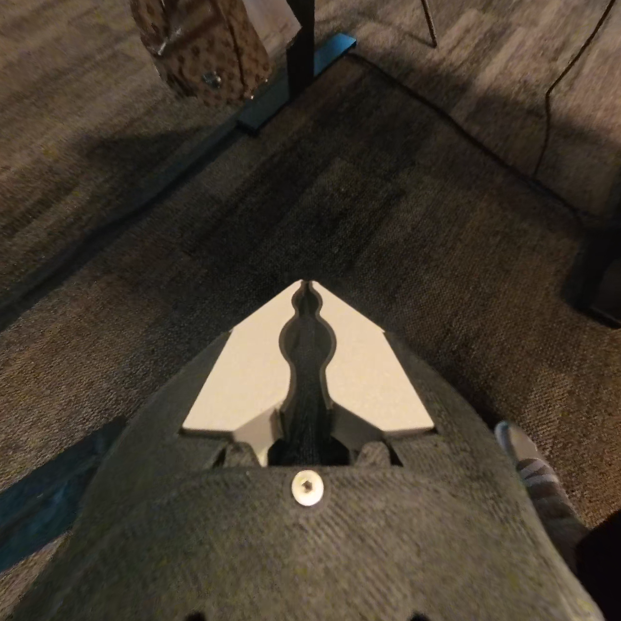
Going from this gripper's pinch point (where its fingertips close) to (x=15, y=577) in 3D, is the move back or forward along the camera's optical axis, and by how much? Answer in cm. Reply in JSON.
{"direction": "forward", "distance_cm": 28.5}

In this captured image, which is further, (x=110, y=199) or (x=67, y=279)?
(x=110, y=199)

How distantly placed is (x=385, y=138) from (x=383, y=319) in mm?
594

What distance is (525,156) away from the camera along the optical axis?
2.537ft

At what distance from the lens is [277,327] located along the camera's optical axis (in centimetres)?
9.8

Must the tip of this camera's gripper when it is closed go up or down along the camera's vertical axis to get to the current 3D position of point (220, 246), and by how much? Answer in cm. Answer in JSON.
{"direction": "up", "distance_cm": 15.1}

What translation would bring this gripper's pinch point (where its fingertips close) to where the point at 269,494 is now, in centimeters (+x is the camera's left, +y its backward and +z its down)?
(0.8, 10.3, 5.0)

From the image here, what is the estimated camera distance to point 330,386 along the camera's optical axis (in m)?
0.075

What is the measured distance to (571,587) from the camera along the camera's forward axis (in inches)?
1.66

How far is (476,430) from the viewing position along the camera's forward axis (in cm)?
6.4

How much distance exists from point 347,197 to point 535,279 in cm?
51.6

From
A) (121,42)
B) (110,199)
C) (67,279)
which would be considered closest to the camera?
(67,279)

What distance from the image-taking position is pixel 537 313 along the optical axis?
0.602 meters

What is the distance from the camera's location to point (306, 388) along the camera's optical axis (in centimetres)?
55.0

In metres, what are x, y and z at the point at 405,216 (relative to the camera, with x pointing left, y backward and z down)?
(-0.256, -0.704, -0.254)

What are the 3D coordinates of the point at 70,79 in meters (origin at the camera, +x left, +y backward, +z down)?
(0.853, -0.924, -0.819)

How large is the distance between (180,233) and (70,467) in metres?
0.550

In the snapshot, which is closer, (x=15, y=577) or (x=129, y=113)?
(x=15, y=577)

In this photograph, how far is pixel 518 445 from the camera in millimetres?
477

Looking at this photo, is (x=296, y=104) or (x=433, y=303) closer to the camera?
(x=433, y=303)

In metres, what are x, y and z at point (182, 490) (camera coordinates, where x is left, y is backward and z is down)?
(0.024, -0.050, 0.034)

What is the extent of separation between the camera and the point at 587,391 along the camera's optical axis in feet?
1.774

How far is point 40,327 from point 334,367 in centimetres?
81.3

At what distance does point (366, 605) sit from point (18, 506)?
76.0cm

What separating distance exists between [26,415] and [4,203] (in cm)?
61.7

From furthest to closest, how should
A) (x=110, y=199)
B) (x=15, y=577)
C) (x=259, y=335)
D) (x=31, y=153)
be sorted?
1. (x=31, y=153)
2. (x=110, y=199)
3. (x=15, y=577)
4. (x=259, y=335)

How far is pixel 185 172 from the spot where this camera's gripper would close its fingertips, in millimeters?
814
